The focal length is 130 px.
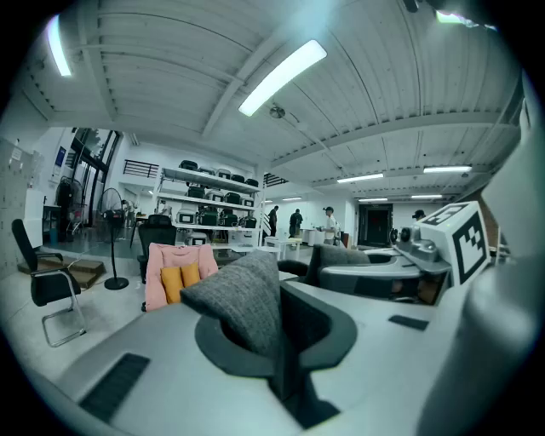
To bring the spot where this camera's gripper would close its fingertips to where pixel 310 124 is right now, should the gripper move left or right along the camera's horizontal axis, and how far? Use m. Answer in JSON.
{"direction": "right", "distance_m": 0.658}

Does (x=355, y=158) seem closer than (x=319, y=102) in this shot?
No

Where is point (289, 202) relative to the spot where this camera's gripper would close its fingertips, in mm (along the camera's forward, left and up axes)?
(6396, -838, 872)

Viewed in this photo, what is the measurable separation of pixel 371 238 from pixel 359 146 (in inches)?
198.34

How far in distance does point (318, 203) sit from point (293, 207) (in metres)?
1.269

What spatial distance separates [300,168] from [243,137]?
6.435ft

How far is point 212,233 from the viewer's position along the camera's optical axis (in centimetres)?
341.7

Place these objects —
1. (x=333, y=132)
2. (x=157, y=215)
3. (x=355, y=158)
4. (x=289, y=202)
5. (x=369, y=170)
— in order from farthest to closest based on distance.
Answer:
1. (x=289, y=202)
2. (x=369, y=170)
3. (x=355, y=158)
4. (x=333, y=132)
5. (x=157, y=215)

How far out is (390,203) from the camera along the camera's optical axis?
15.702 ft

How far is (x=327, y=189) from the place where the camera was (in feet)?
17.355

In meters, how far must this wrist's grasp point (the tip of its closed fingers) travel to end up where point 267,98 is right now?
1.768

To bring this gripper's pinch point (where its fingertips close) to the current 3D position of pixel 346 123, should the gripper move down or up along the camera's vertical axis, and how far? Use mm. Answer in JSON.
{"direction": "up", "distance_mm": 1667}

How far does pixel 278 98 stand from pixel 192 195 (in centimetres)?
204.8

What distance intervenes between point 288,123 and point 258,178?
4.980 feet

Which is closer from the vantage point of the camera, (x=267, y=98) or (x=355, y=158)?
(x=267, y=98)

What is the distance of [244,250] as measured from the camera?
2451 mm

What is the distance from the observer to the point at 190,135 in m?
2.087

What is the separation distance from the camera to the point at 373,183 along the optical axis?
3985mm

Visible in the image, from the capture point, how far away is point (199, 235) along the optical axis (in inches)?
80.02

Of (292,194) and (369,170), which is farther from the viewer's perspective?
(292,194)

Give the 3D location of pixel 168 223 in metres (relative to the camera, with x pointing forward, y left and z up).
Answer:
(1.488, 1.433, -0.073)

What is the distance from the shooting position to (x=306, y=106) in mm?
1524

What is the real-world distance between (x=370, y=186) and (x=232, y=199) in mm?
5150

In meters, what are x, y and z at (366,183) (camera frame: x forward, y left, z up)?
(4.118, -3.523, 1.305)

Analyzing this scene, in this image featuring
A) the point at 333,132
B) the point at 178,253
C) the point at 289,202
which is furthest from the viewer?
the point at 289,202

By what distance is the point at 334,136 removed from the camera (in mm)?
2119

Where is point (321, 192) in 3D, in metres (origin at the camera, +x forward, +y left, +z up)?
(5.317, -2.116, 1.100)
